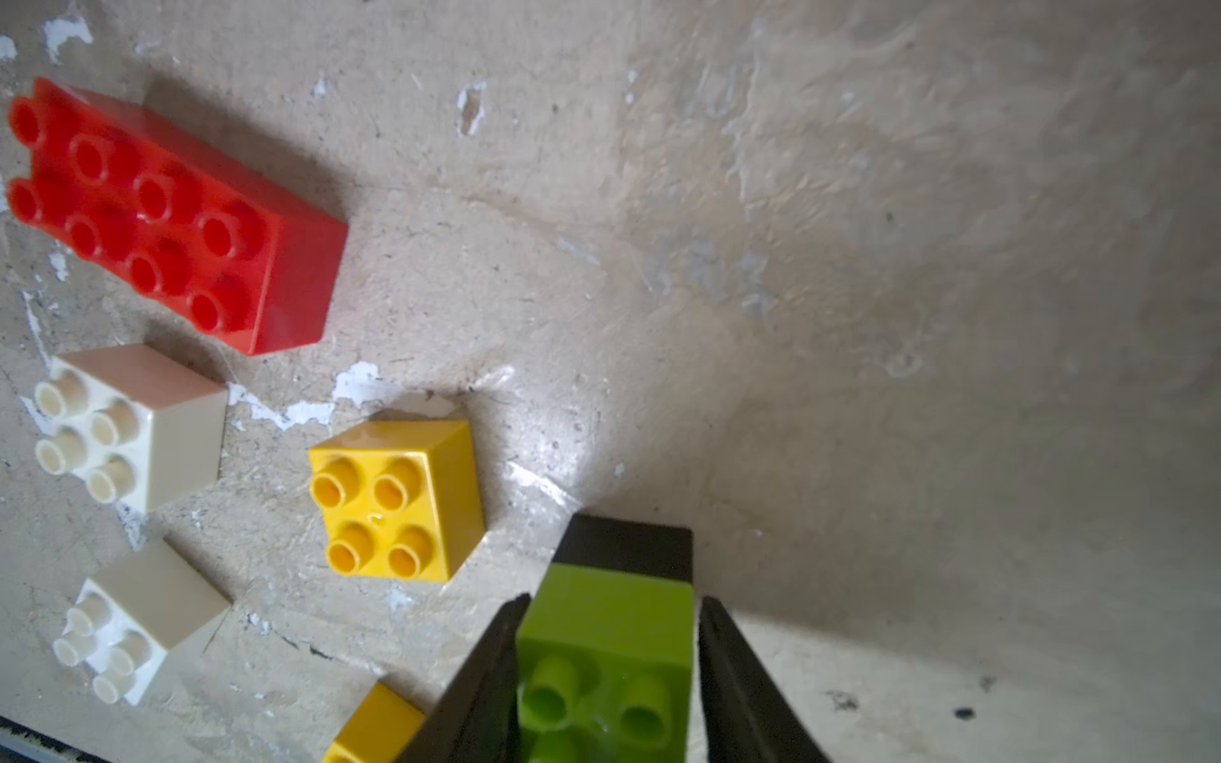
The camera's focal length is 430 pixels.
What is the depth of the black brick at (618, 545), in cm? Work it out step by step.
Physical span ≈ 3.1 cm
Endpoints: (562, 537), (692, 556)
Apparent span = √((692 - 562)² + (556 - 537)²) = 131 px
Depth = focal length × physical span / apparent span = 430 × 3.1 / 131 = 10.2 cm
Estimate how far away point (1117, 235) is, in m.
0.079
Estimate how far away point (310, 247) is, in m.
0.099
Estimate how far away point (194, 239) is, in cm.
9.4
